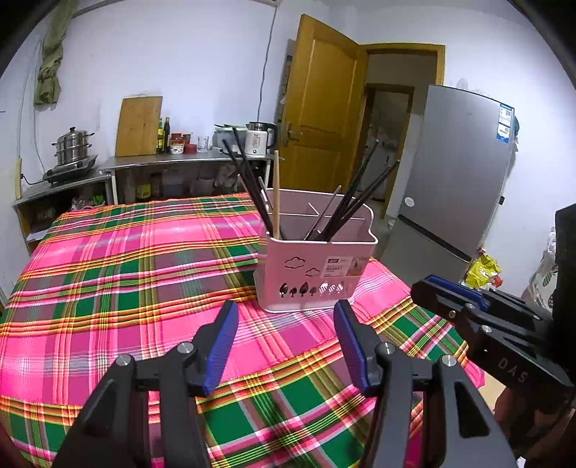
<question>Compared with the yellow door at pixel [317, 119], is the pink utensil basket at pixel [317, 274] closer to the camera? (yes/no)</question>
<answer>Yes</answer>
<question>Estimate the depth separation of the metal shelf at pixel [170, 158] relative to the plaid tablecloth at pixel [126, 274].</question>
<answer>Close to 81.3 cm.</answer>
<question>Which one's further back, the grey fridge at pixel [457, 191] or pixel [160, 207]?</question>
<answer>Looks like the grey fridge at pixel [457, 191].</answer>
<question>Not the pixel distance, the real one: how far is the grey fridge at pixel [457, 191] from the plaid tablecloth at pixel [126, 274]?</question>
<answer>119.7 cm or so.</answer>
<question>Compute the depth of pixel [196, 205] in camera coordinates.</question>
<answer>About 56.3 cm.</answer>
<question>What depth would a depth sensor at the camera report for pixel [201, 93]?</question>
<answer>126.0 cm from the camera.</answer>
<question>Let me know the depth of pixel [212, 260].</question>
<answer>Looks like 36.3 cm.</answer>
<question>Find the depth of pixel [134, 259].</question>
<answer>Depth: 31.7 cm.</answer>
